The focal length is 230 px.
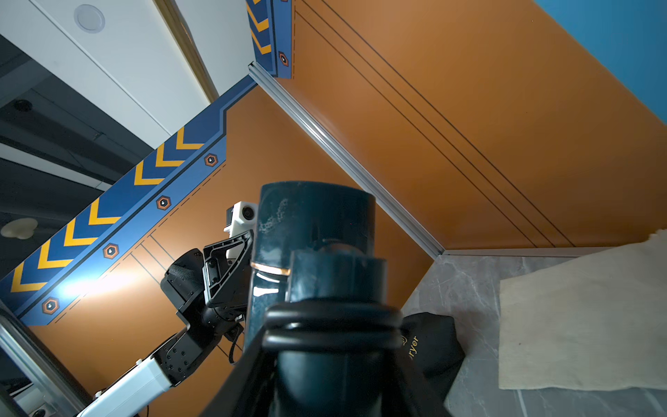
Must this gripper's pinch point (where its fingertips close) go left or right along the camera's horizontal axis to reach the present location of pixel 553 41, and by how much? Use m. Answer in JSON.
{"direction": "right", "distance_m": 0.276}

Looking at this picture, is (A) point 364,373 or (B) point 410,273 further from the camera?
(B) point 410,273

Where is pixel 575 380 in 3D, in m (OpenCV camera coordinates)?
(0.319, 0.211, 0.298)

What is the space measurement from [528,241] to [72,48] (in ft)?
7.369

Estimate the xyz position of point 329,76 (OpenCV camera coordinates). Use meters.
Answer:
(0.009, -0.320, 0.630)

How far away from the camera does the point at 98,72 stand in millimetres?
1495

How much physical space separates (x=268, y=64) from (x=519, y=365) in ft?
3.175

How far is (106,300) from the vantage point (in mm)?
698

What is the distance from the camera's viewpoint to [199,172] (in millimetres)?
800

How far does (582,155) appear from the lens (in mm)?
343

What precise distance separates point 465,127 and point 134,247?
95.1 cm

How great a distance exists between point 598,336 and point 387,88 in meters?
0.505

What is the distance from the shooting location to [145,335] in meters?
0.698

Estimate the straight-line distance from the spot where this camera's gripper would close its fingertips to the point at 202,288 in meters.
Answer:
0.305

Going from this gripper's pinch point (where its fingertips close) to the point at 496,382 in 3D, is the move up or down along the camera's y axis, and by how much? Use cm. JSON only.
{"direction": "down", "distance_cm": 21.7}

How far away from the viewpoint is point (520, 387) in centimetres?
34.0

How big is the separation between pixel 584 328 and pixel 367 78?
553mm

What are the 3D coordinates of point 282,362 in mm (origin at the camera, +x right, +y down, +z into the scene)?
(-12, 42, 66)

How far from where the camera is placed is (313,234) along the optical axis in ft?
0.258

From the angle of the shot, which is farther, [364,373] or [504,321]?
[504,321]

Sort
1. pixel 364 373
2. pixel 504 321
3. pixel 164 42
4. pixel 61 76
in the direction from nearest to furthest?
pixel 364 373
pixel 504 321
pixel 61 76
pixel 164 42

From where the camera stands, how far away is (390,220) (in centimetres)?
86.1

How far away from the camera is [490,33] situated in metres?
0.322

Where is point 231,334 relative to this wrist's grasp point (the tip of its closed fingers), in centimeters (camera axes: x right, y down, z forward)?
(-14.2, 13.2, 25.4)

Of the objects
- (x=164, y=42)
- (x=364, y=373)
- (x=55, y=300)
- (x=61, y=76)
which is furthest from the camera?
(x=164, y=42)

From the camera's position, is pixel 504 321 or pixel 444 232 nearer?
pixel 504 321

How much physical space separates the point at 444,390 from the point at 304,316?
0.516 meters
